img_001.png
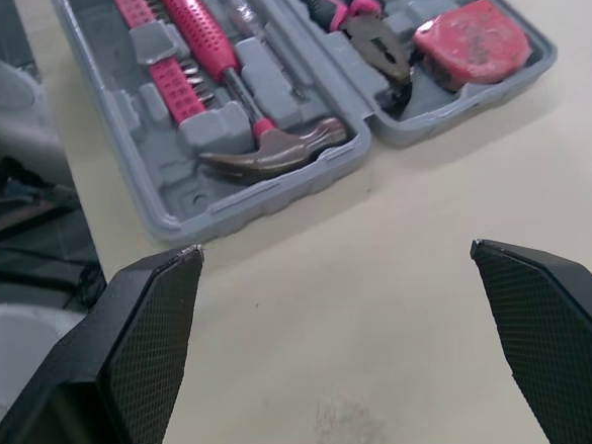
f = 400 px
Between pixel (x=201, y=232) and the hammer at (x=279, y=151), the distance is 56 millimetres.
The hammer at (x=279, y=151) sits 201 millimetres from the camera.
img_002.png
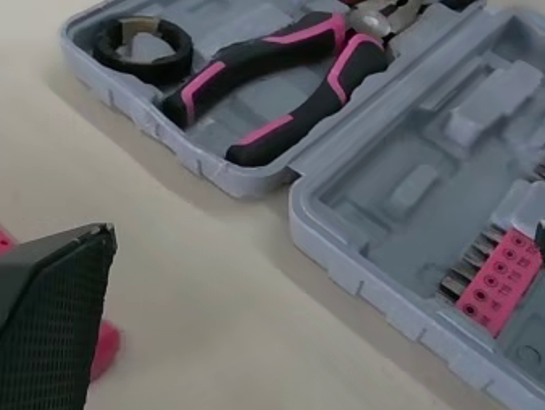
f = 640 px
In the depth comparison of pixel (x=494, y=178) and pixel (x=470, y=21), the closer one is pixel (x=494, y=178).
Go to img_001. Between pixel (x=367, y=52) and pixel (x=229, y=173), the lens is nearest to pixel (x=229, y=173).
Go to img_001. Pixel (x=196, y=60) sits 238 millimetres from the camera.
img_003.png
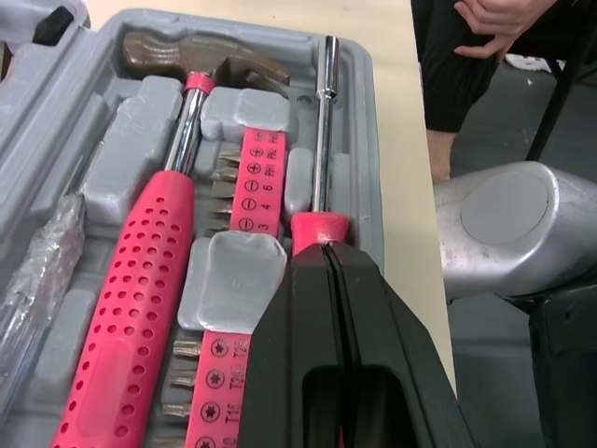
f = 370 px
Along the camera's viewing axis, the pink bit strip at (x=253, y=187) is 123 millimetres out.
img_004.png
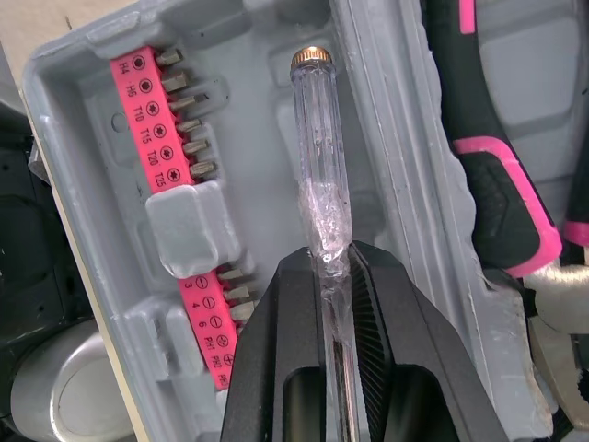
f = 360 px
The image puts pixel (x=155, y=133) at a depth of 123 millimetres.
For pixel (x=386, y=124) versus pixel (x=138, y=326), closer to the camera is pixel (x=386, y=124).
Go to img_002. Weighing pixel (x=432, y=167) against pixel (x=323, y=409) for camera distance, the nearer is pixel (x=323, y=409).
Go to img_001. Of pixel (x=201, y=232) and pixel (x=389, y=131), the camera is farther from pixel (x=389, y=131).
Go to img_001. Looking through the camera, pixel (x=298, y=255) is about 196 millimetres away.
